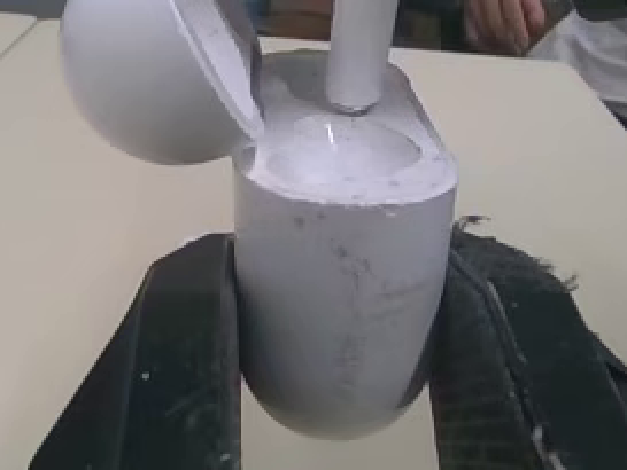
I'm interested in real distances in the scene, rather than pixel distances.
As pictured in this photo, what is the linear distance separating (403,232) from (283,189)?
11 millimetres

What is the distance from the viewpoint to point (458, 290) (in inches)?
3.21

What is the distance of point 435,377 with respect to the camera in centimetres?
8.7

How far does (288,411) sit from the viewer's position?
8.6cm

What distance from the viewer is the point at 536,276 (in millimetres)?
80

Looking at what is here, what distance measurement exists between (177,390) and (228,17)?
3.5cm

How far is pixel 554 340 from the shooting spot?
72 mm

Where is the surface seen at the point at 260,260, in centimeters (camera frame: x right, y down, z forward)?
(-0.5, 0.2, 8.0)

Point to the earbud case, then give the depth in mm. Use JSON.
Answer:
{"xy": [331, 253], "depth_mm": 76}

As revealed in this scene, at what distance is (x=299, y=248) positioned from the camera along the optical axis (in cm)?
7.6

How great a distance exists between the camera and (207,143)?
0.081 meters

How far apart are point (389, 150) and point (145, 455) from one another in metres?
0.034

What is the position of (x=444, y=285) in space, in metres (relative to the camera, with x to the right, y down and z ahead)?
(0.012, 0.005, 0.084)

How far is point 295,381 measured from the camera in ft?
0.274
